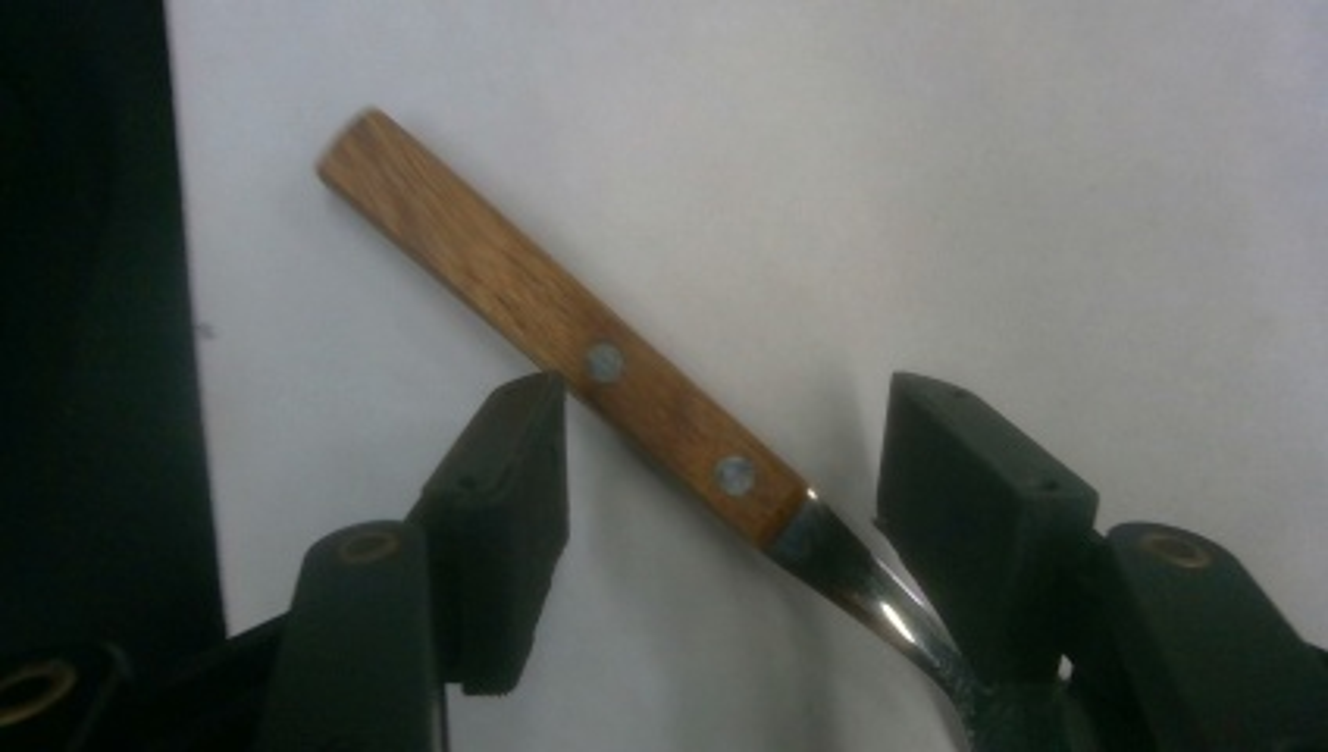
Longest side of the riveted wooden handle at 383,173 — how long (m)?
About 0.096 m.
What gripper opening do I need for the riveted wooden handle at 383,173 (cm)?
About 1.4 cm.
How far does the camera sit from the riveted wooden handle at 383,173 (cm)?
About 11.2 cm.
